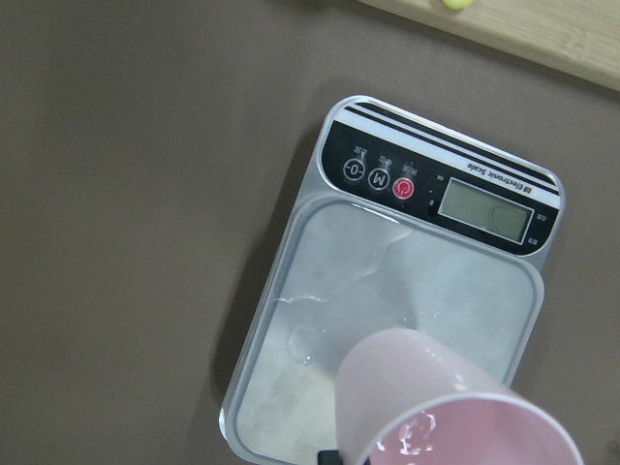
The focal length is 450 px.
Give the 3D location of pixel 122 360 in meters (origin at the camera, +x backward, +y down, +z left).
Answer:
(-0.255, 0.071, 0.106)

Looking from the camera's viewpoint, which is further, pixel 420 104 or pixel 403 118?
pixel 420 104

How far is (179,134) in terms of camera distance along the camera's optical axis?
24.6cm

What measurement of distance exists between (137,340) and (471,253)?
0.622 feet

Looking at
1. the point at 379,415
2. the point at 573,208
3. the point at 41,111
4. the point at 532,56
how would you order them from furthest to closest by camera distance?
1. the point at 573,208
2. the point at 532,56
3. the point at 41,111
4. the point at 379,415

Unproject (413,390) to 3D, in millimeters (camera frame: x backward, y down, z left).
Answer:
(-168, 58, -38)

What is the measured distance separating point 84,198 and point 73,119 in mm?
42

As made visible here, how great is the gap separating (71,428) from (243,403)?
0.356ft

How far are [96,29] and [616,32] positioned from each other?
0.942 ft

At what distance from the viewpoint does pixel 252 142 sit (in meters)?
0.251

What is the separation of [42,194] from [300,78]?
15.3 centimetres

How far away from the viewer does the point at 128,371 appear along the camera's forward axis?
256 mm

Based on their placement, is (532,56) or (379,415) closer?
(379,415)

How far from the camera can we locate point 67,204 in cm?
24.2

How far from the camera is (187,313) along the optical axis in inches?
10.11

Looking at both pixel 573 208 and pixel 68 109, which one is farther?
pixel 573 208

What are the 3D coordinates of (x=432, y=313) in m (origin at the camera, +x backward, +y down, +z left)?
(-0.235, 0.041, -0.064)

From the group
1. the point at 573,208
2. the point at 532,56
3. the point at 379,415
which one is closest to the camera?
the point at 379,415

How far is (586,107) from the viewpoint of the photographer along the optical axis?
0.274 meters

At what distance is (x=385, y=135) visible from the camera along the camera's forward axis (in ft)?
0.782

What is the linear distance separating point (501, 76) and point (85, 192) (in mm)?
245

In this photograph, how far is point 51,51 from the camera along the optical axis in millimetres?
234

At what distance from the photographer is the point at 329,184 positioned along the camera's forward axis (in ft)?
0.777
